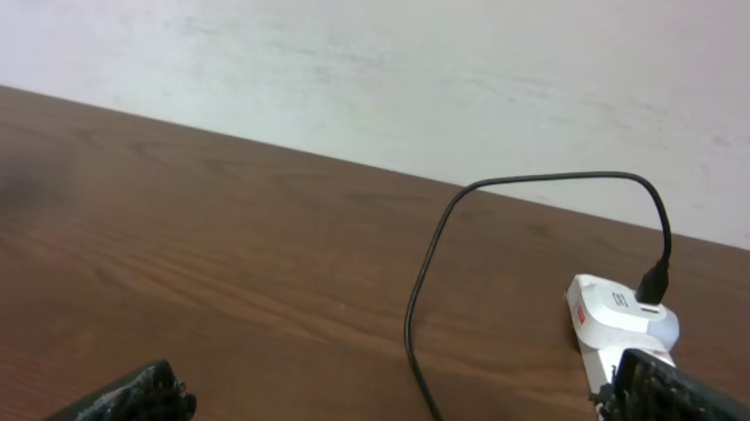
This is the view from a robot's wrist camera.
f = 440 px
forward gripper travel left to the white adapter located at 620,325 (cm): 19.2
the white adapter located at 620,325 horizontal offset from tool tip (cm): right 17.2
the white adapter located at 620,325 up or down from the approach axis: down
